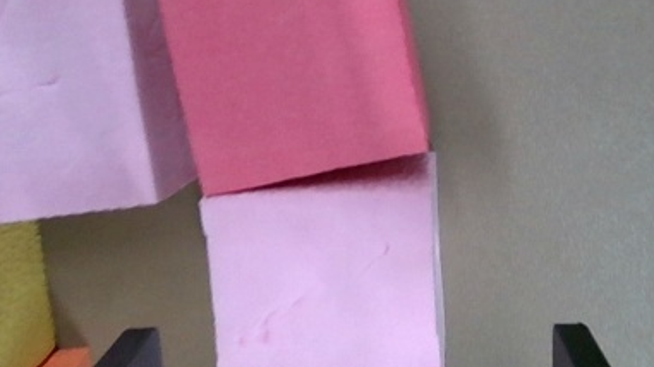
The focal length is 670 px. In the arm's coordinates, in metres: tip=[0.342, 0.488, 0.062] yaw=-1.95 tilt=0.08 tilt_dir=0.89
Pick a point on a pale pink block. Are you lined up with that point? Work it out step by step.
Pale pink block: at (45, 86)
Going straight down, the gripper lands at: (359, 332)
Offset right in the picture ≈ -0.077 m
Offset up in the picture ≈ 0.061 m
Picture right, in the arm's axes = (cos(yaw), sin(yaw)) = (cos(-1.95), sin(-1.95)) = (-0.370, -0.929)
Picture up, in the arm's axes = (-sin(yaw), cos(yaw)) = (0.929, -0.370)
Move = offset right × picture right + offset up × picture up = -0.077 × (-0.370, -0.929) + 0.061 × (0.929, -0.370) = (0.085, 0.049) m
Target = tip + move = (0.342, 0.488) + (0.085, 0.049) = (0.427, 0.537) m
Length of the move = √(0.085² + 0.049²) = 0.098 m
Lined up (within 0.02 m)? 0.098 ≥ 0.02, so no
